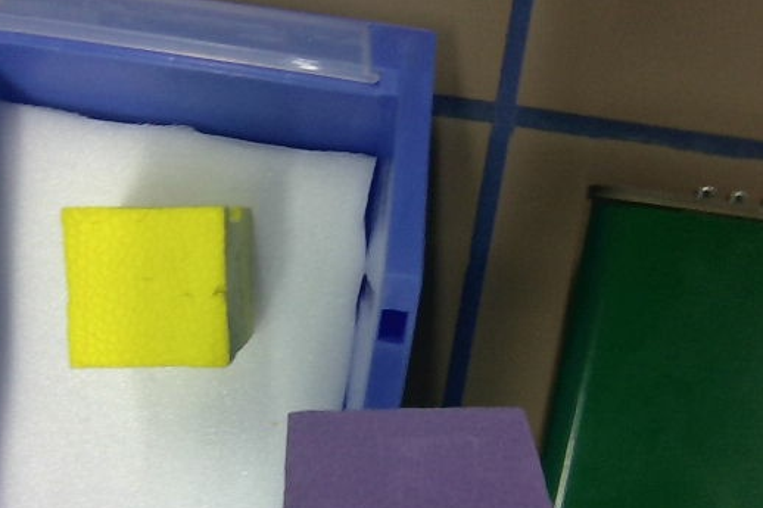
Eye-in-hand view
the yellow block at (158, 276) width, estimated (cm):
7.4
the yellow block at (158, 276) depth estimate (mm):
248
